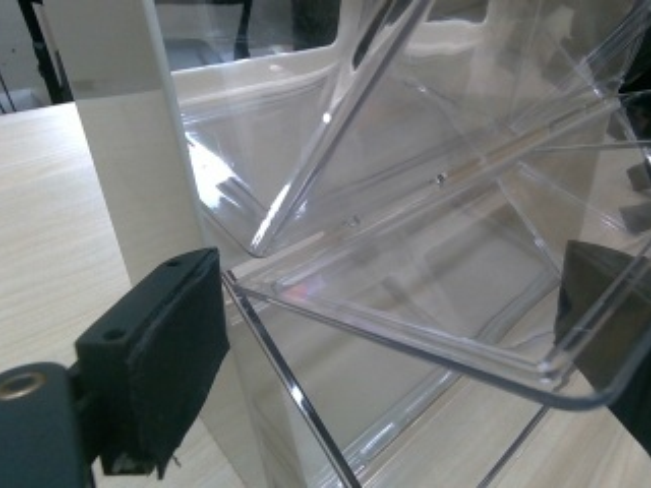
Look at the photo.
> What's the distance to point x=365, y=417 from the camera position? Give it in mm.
220
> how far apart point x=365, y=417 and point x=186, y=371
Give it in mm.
162
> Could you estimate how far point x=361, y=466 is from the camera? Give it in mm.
203
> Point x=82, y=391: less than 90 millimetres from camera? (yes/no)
Yes
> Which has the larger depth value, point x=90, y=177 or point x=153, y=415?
point x=90, y=177
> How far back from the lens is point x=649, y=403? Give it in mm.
69
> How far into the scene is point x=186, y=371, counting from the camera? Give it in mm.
79
